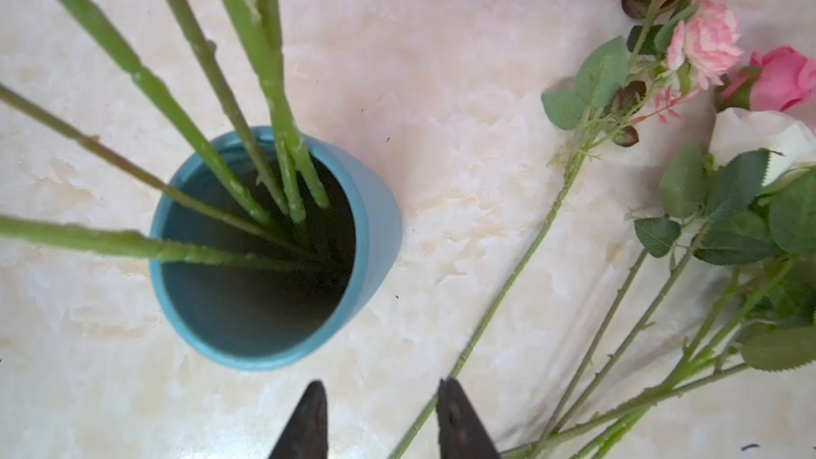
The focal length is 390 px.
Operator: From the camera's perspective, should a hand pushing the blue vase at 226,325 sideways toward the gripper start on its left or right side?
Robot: Left
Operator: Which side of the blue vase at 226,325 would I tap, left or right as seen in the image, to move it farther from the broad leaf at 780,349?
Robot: Right
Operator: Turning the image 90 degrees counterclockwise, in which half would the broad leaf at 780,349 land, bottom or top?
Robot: Top
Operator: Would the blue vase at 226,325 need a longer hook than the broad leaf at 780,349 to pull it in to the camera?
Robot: No
